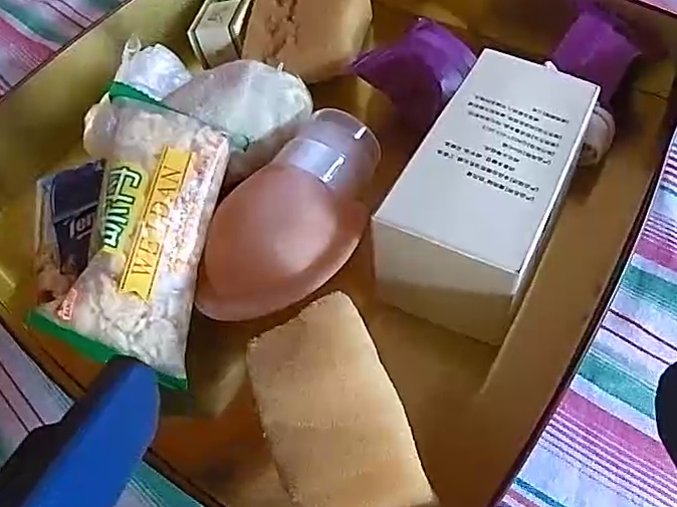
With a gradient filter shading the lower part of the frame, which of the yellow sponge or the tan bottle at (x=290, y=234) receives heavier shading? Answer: the yellow sponge
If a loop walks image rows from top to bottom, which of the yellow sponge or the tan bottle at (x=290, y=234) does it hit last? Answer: the yellow sponge
